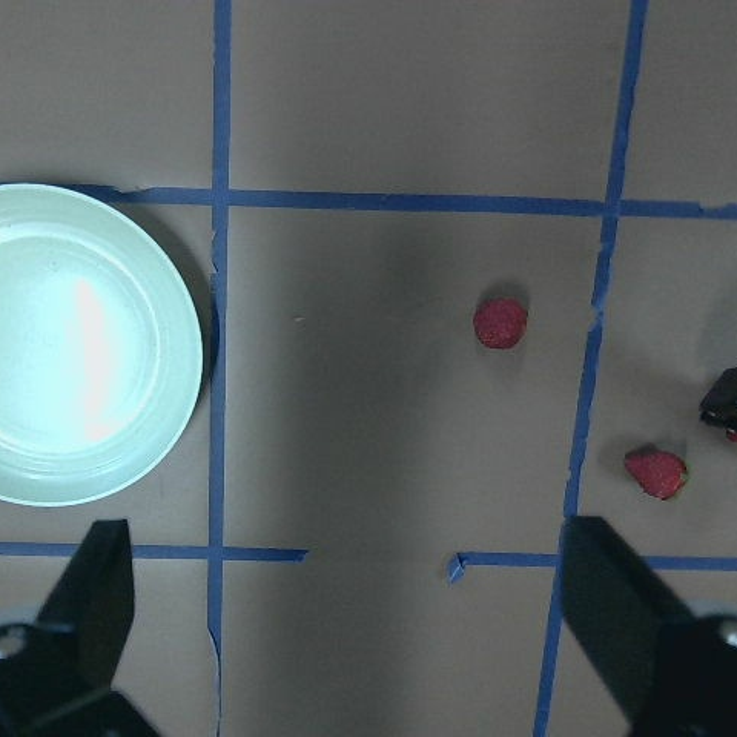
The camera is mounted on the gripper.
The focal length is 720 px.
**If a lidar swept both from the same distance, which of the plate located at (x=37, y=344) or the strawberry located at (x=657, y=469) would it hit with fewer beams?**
the strawberry

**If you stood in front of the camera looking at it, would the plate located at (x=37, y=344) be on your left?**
no

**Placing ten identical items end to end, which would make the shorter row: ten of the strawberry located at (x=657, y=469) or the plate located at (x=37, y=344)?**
the strawberry

